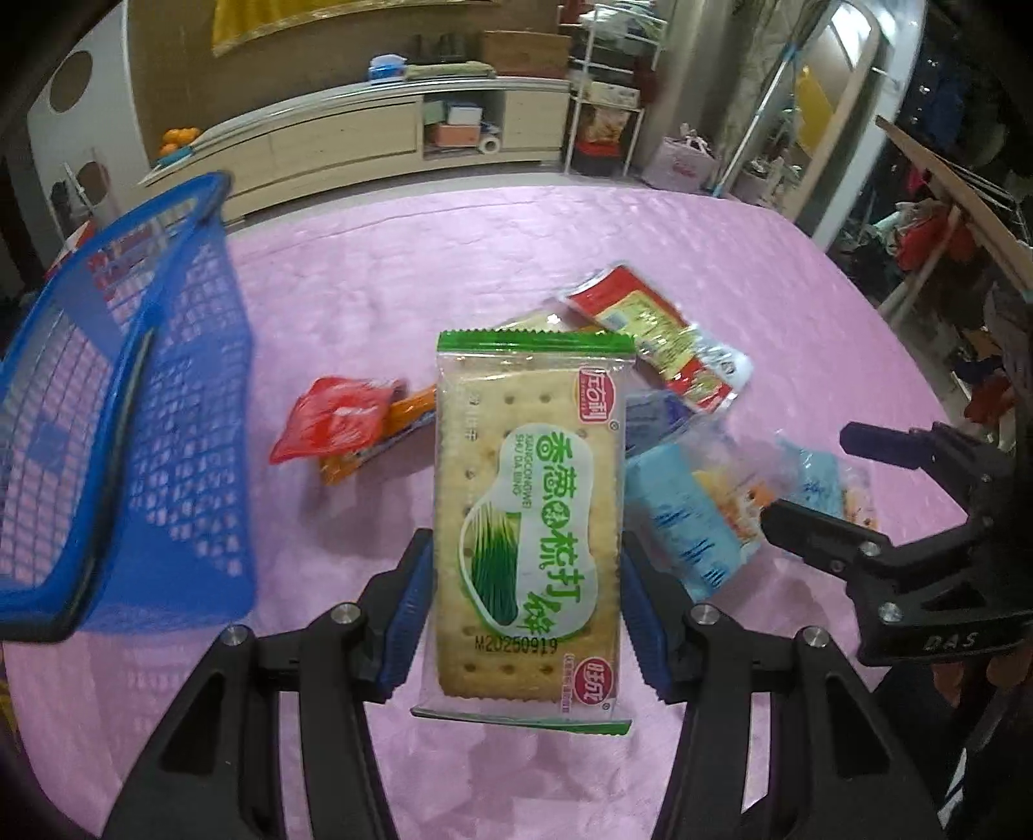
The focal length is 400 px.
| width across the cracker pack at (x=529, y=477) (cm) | 5.2 |
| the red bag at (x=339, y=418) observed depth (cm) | 18.0 |
